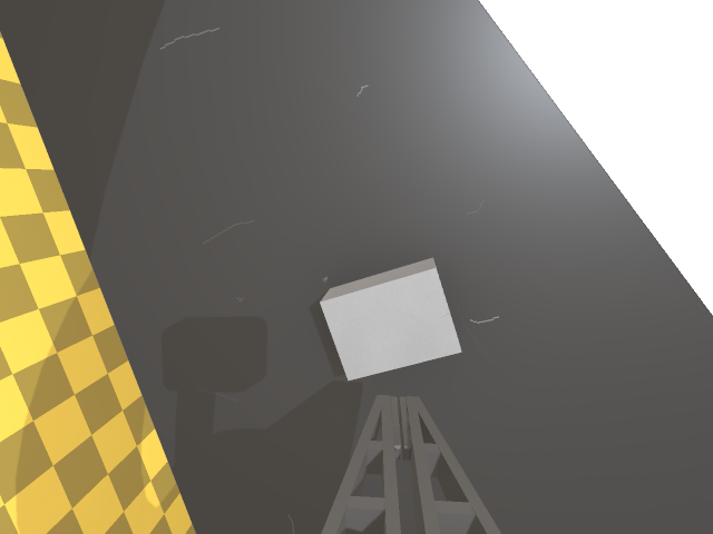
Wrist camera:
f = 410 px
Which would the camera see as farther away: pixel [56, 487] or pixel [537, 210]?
pixel [56, 487]
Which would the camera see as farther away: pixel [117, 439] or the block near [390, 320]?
pixel [117, 439]
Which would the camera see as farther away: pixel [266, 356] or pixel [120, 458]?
pixel [120, 458]
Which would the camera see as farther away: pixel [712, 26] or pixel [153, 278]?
pixel [153, 278]
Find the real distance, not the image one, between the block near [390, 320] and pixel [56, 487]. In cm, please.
40 centimeters
